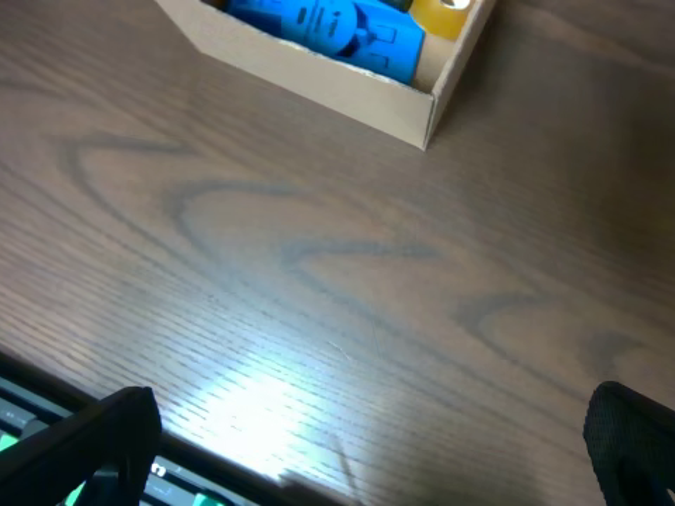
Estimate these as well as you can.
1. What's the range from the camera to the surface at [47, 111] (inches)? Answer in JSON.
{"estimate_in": 14.7}
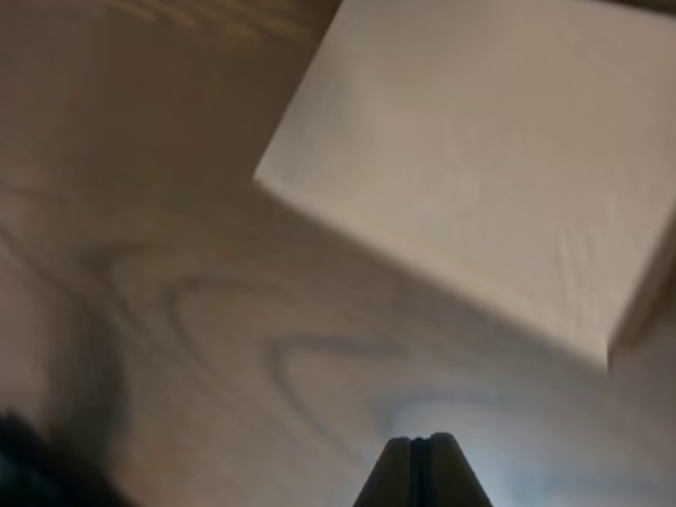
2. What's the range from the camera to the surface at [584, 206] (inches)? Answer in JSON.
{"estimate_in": 8.8}
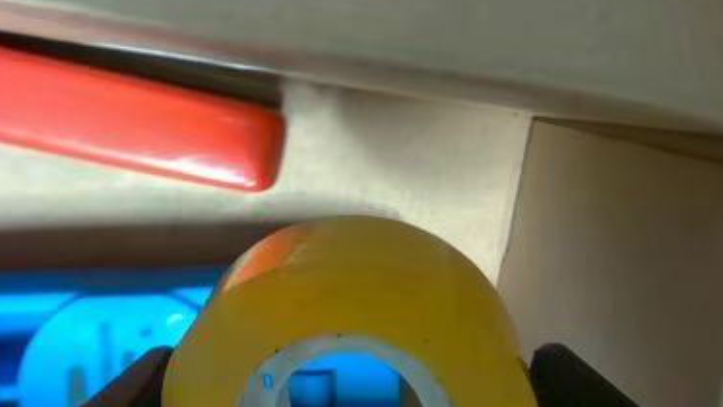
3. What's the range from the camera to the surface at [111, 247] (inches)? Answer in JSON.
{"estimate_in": 7.1}
